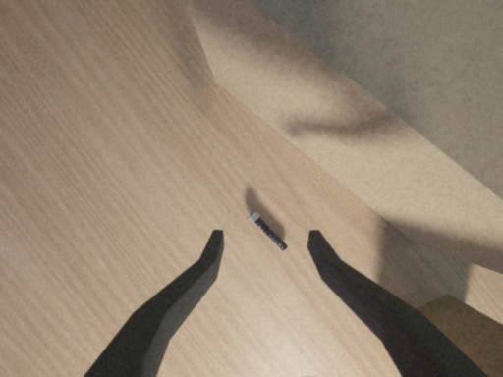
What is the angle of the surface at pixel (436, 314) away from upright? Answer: 0 deg
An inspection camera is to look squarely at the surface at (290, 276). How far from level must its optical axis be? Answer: 90 deg
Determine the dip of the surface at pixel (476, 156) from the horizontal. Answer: 0 deg
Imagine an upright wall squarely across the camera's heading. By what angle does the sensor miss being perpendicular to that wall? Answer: 1 deg
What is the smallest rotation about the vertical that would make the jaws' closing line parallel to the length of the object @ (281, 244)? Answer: 46 deg
